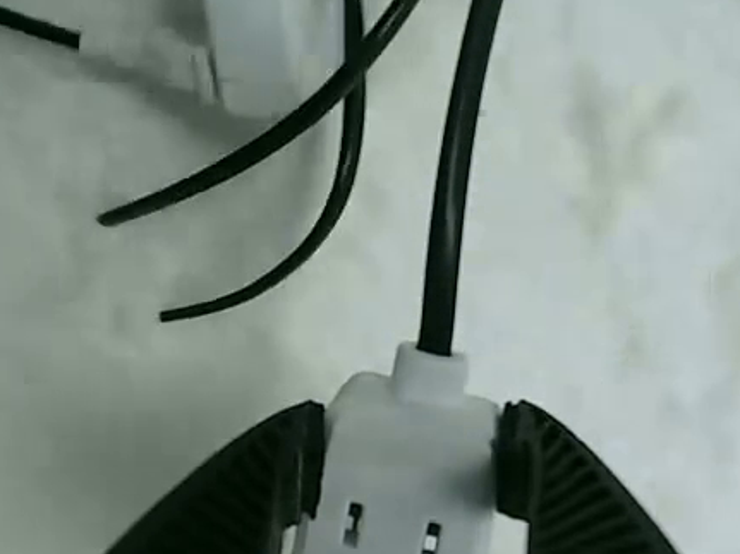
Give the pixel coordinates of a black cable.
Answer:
(460, 160)

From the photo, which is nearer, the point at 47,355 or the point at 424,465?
the point at 424,465

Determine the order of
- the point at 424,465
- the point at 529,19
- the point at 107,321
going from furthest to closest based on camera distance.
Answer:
the point at 107,321 > the point at 529,19 > the point at 424,465

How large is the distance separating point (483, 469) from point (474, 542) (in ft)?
0.042

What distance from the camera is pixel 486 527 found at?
12.9 cm

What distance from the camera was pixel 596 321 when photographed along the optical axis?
0.207m

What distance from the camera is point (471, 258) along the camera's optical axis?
0.673 feet

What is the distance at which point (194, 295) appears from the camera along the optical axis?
0.219 metres

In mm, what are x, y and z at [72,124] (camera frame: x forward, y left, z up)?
(208, 77, 39)

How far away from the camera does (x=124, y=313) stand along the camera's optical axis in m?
0.224

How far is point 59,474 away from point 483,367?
0.136 meters

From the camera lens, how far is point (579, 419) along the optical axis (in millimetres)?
218

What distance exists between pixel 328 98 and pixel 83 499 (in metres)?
0.151

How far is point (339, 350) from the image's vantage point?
22.0 cm

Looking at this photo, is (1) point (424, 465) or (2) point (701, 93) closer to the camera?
(1) point (424, 465)

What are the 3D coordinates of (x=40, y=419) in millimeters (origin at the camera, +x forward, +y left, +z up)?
(239, 100, -43)

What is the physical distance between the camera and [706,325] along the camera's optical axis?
8.09 inches
